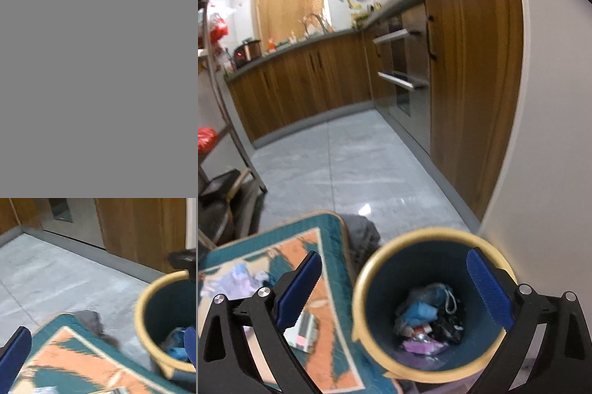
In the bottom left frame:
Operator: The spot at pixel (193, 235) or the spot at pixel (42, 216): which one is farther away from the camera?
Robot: spot at pixel (42, 216)
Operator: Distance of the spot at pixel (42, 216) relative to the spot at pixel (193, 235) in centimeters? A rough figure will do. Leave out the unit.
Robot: 100
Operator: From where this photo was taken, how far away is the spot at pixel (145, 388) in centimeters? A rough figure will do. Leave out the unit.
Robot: 29
